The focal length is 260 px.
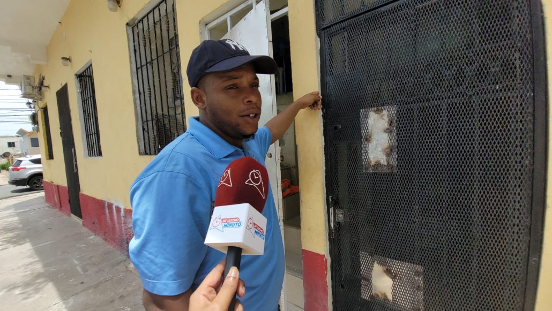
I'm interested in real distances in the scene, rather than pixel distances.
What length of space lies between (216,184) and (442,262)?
1.23m

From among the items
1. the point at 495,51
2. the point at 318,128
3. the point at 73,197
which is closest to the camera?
the point at 495,51

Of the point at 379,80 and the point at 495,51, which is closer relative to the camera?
the point at 495,51

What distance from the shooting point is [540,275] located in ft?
3.67

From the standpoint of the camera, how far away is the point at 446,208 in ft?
4.39

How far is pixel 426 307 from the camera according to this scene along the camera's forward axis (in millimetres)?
1465

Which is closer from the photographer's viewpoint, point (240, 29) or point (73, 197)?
point (240, 29)

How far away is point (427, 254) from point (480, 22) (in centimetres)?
115

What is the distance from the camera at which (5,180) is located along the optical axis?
20.1m

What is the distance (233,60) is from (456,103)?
1.06 metres

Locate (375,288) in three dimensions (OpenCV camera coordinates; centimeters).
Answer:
(62, 84, 166)

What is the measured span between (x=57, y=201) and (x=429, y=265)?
9.72 m

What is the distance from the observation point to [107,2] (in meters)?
3.67

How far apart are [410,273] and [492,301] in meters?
0.36

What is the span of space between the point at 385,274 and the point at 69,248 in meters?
5.75

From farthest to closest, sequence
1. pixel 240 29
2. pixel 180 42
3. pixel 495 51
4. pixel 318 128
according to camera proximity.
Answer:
pixel 180 42
pixel 240 29
pixel 318 128
pixel 495 51

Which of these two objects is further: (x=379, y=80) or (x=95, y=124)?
(x=95, y=124)

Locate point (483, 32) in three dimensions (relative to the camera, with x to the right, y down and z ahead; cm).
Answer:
(91, -54, 116)

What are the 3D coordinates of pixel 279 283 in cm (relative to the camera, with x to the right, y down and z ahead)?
(2, 65, 133)

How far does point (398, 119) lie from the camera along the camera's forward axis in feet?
4.75

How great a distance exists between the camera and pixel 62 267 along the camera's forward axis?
164 inches

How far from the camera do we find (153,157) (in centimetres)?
343

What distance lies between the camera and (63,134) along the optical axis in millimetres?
6492
